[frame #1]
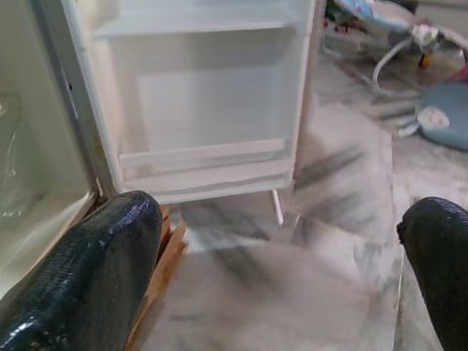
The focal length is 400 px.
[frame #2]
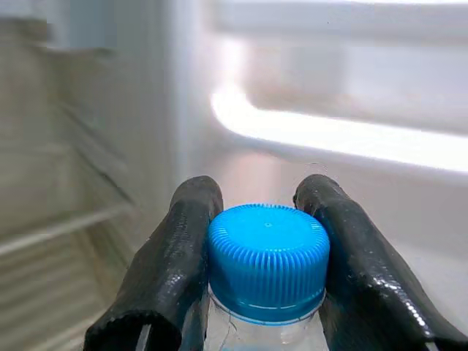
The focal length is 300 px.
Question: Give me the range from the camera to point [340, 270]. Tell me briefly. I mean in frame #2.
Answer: 6.4cm from the camera.

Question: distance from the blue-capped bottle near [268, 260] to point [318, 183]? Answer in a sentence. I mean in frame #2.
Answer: It comes to 3.9cm.

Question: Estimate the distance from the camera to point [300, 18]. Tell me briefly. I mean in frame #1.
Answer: Estimated at 65.1cm.

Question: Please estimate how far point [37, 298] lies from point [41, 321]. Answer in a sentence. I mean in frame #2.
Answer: They're about 3.9cm apart.

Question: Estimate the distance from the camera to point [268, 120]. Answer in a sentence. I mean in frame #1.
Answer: It's about 81.2cm away.

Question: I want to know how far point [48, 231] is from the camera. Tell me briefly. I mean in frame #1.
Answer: Roughly 80.3cm.

